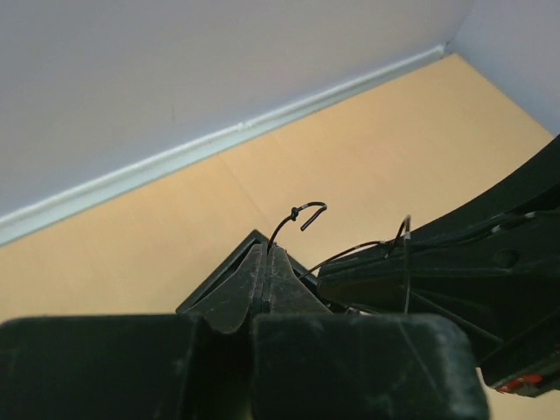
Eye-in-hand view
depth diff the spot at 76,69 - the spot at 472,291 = 0.18 m
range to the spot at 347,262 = 0.16 m
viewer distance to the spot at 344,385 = 0.03 m
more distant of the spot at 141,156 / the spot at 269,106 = The spot at 269,106
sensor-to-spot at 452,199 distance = 0.55 m
